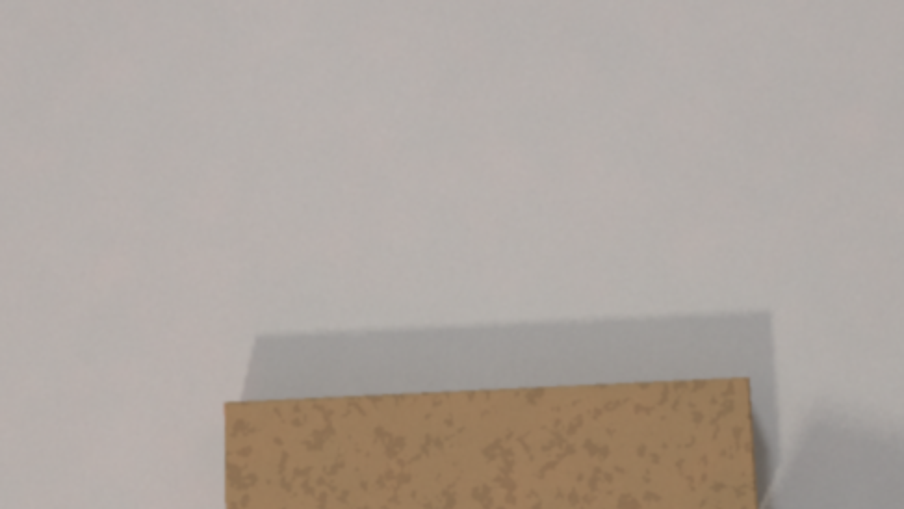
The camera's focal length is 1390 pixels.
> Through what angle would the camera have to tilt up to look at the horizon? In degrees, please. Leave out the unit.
81
